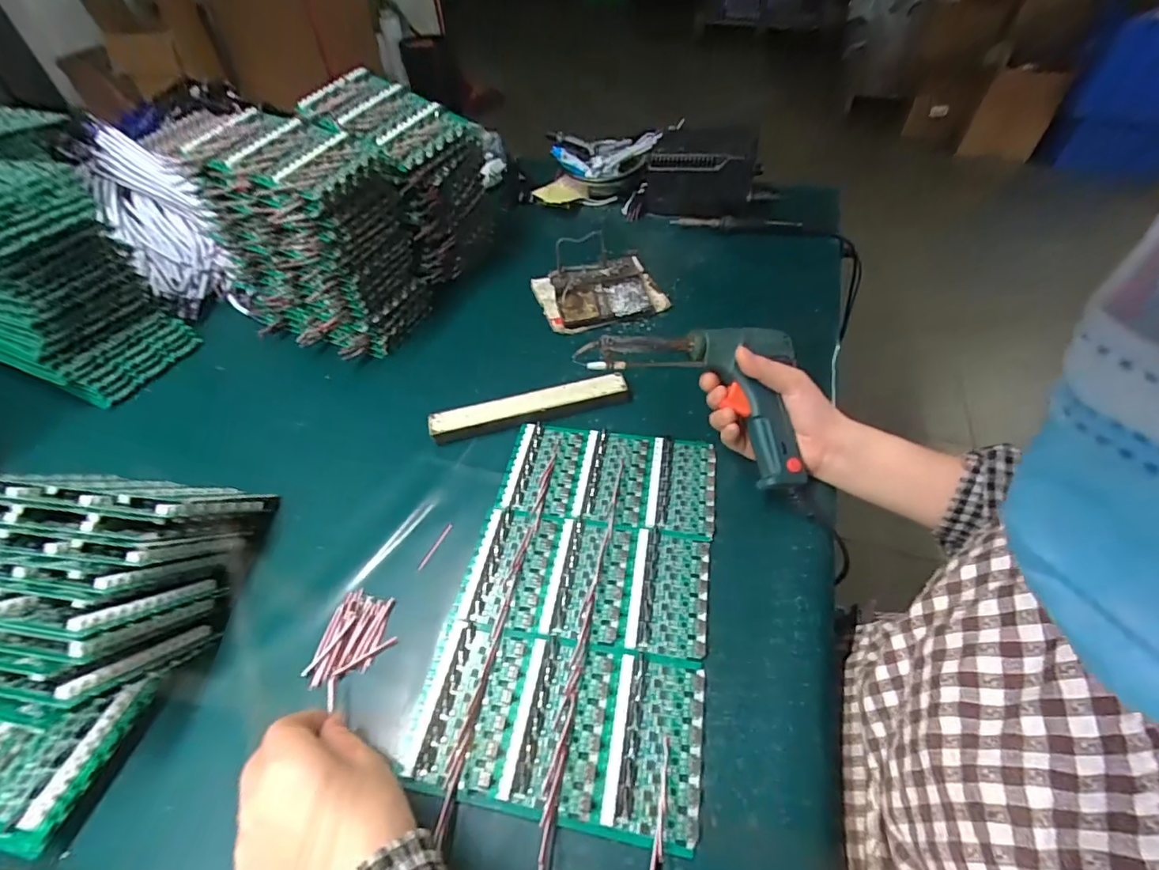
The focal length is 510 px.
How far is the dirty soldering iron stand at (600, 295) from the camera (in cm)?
64.3
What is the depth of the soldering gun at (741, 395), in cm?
43.9
